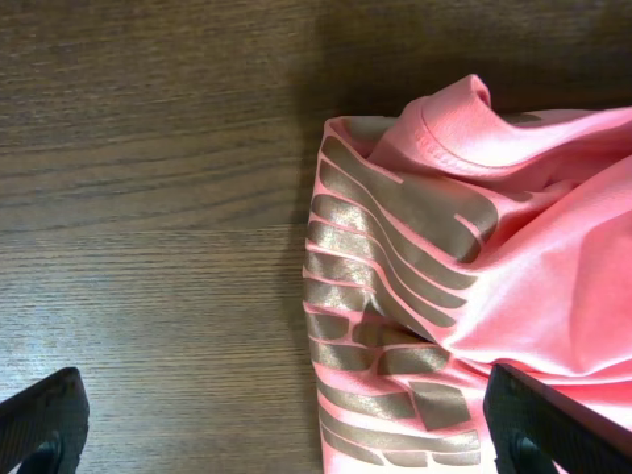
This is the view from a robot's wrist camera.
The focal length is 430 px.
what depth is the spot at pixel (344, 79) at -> 14.4 cm
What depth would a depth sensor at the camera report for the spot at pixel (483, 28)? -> 14.2 cm
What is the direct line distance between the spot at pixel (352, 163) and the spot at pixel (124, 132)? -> 7.9 cm
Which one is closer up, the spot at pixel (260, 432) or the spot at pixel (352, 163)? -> the spot at pixel (352, 163)
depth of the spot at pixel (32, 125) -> 14.1 cm
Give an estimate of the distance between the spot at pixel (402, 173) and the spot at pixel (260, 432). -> 13.1 cm
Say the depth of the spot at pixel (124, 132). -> 14.4 cm
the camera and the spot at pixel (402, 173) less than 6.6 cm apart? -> no
